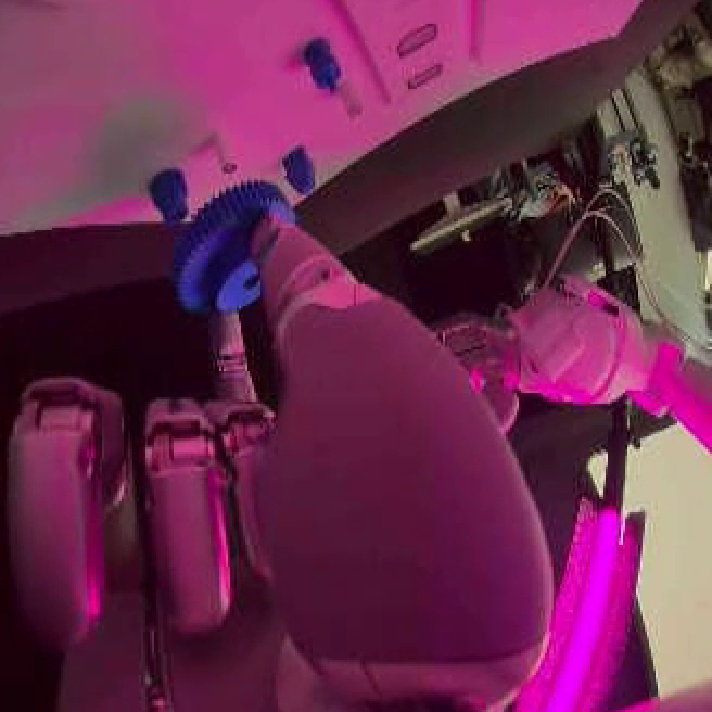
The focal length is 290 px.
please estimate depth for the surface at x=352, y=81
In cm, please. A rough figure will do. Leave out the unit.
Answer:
15
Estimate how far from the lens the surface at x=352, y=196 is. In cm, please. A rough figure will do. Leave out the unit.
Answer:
36
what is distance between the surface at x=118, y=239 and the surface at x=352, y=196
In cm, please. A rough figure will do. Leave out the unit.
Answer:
27
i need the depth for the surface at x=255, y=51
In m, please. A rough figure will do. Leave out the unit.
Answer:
0.10
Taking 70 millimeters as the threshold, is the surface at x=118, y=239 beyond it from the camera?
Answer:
Yes
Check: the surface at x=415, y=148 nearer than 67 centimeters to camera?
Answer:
Yes
